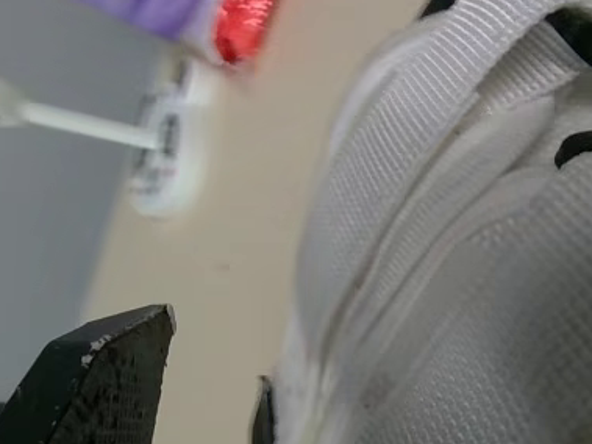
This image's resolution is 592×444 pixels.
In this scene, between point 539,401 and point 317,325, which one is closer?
point 539,401

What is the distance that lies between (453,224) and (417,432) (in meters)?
0.03

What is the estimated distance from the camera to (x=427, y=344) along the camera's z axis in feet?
0.25

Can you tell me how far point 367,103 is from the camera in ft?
0.34

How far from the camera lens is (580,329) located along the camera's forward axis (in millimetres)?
59

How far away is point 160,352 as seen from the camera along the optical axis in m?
0.10

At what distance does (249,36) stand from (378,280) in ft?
0.80

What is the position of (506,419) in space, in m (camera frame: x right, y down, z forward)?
(0.023, 0.021, 0.063)

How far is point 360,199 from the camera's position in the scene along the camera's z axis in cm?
10.1

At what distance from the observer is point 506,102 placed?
88mm

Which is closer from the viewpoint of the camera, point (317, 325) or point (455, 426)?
point (455, 426)

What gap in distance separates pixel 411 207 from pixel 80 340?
5.1cm

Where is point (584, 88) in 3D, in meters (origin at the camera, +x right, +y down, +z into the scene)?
(0.040, -0.019, 0.084)

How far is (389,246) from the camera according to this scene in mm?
98

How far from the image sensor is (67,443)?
6.4 centimetres

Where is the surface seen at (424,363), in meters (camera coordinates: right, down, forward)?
(0.016, 0.018, 0.074)

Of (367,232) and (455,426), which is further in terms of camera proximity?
(367,232)

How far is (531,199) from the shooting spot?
0.07 meters

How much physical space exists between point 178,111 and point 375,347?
350 mm

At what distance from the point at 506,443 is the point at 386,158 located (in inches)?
1.94

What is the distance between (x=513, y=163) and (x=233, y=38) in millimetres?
254
